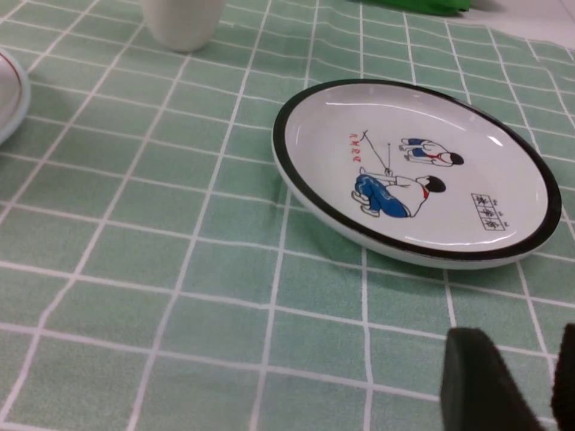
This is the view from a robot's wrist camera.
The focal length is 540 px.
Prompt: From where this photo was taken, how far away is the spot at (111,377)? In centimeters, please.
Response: Approximately 23.6 cm

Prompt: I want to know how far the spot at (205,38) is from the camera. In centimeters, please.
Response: Approximately 44.9 cm

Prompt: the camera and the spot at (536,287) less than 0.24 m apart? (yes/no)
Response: No

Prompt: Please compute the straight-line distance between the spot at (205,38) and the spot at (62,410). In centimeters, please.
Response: Approximately 31.7 cm

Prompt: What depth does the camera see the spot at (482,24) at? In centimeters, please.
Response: Approximately 61.0 cm

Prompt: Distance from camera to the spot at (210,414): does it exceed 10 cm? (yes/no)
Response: Yes

